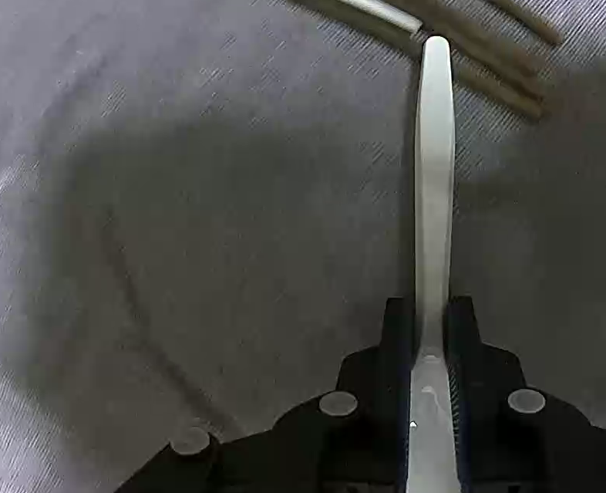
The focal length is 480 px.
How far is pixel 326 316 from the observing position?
112 millimetres

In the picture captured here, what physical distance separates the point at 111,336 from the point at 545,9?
149mm

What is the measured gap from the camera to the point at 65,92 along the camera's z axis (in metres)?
0.124

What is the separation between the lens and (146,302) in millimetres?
118

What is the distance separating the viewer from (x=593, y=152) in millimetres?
104

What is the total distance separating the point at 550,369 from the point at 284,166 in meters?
0.084

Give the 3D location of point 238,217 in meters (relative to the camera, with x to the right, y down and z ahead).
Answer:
(-0.016, -0.007, 0.115)

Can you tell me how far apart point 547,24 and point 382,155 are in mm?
61

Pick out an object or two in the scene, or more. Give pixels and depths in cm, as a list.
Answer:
- white plastic spoon (435, 200): 10.9 cm

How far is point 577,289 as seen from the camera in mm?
104

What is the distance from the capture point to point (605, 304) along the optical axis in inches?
4.04

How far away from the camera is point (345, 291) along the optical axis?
0.366ft

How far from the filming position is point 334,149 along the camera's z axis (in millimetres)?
113

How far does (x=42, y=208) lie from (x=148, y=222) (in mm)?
37

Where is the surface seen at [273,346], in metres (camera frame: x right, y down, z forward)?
(-0.008, 0.024, 0.113)
